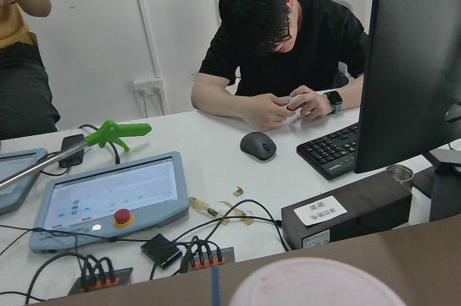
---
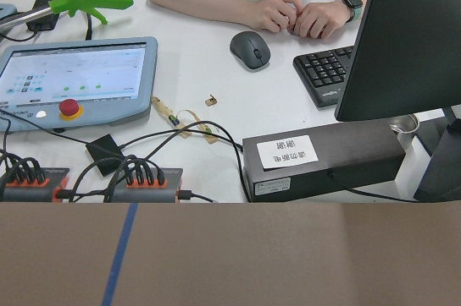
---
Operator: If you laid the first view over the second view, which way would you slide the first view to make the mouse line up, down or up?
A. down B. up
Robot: B.
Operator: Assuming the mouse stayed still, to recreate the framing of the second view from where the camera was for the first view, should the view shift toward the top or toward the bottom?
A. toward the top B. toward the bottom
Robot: B.
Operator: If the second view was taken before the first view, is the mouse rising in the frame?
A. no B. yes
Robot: A.
